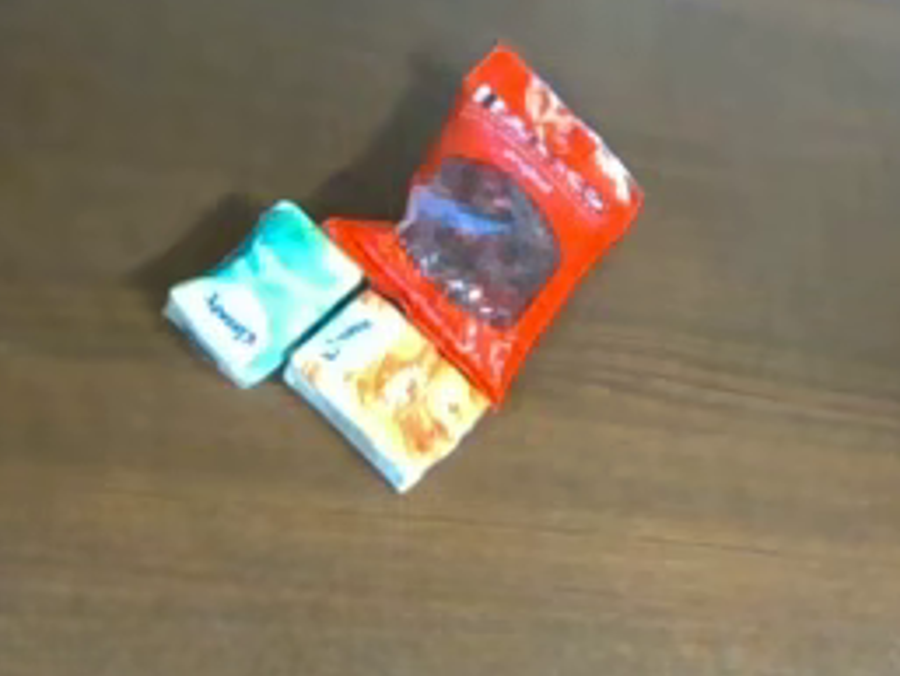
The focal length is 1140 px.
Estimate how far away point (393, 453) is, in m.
0.474
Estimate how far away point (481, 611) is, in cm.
47.7
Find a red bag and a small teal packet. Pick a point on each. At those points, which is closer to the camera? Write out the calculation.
Red bag: pixel (523, 194), depth ≈ 54.5 cm
Small teal packet: pixel (257, 302), depth ≈ 48.7 cm
Comparison: 48.7 < 54.5
Closer to the camera: small teal packet
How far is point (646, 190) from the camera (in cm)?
61.7
